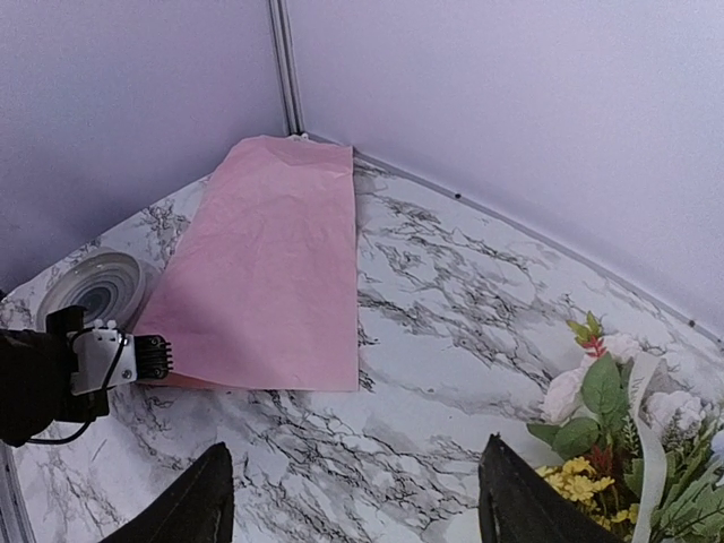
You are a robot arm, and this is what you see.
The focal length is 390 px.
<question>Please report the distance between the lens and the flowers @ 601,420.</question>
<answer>26.1 centimetres</answer>
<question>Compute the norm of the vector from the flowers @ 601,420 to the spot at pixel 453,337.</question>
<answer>17.7 centimetres</answer>
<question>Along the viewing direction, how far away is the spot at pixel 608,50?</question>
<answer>32.5 centimetres</answer>
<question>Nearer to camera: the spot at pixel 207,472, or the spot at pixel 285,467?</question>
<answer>The spot at pixel 207,472</answer>
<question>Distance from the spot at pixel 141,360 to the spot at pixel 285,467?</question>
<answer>15.2 centimetres</answer>
